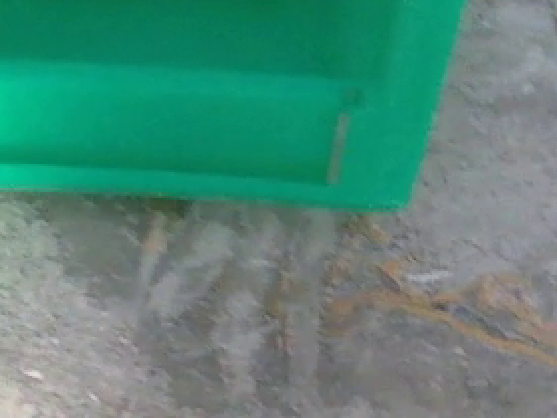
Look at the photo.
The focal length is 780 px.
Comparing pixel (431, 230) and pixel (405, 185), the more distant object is pixel (431, 230).
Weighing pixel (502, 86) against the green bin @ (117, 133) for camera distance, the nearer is the green bin @ (117, 133).
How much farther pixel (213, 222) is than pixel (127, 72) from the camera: 42 mm.
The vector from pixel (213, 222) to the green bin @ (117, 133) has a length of 44 mm.
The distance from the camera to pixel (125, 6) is 183 mm.
